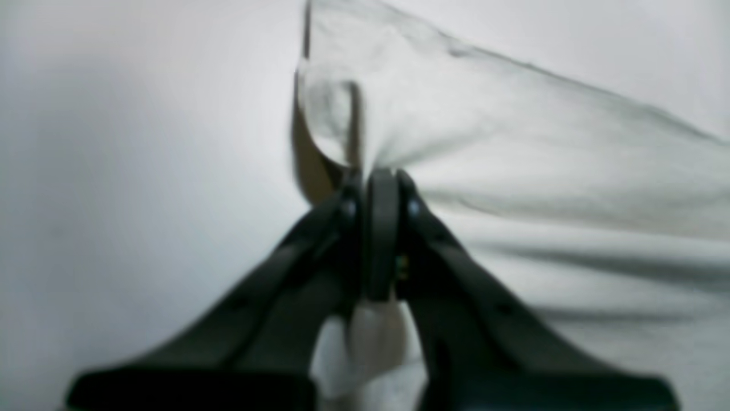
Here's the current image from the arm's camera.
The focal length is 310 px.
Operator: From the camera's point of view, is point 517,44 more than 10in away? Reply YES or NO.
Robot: NO
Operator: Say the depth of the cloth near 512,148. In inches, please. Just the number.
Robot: 6.4
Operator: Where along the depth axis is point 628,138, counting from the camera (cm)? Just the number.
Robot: 18.3
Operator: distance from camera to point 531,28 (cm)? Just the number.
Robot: 18.4
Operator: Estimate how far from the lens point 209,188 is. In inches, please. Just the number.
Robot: 5.4
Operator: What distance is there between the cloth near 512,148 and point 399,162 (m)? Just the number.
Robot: 0.067
